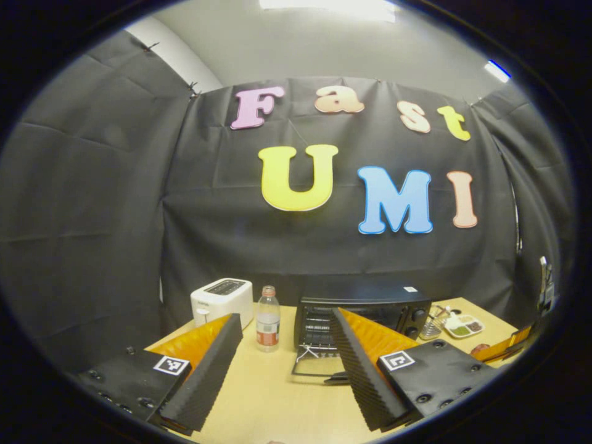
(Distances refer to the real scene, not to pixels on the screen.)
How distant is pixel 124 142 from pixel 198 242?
66.0 centimetres

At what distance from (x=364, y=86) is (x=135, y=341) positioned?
188.0cm

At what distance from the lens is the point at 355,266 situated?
0.772m

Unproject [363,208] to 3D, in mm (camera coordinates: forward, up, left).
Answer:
(784, 66, -281)

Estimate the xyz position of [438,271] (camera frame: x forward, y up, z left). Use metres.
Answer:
(0.721, -0.254, -0.674)

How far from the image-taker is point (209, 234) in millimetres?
821

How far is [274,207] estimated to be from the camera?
803 millimetres

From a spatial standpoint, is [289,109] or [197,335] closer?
[197,335]

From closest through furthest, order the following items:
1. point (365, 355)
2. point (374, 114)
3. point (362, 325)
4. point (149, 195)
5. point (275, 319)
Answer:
1. point (365, 355)
2. point (362, 325)
3. point (275, 319)
4. point (149, 195)
5. point (374, 114)

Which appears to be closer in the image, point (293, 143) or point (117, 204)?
point (117, 204)

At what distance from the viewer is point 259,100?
0.885 m

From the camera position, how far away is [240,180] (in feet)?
2.767

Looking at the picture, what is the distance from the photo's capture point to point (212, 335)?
97mm

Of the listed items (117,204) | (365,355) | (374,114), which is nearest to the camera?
(365,355)

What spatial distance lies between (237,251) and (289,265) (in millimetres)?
235

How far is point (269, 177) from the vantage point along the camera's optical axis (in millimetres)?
825

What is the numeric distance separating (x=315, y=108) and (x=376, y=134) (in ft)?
1.111

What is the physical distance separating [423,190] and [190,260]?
114.1 cm

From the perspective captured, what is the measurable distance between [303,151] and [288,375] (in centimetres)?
93.1

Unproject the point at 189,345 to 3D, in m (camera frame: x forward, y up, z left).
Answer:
(0.079, -0.080, 0.059)

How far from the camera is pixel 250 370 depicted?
345 millimetres

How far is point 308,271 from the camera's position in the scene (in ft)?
2.581

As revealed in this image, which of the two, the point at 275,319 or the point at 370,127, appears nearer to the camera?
the point at 275,319
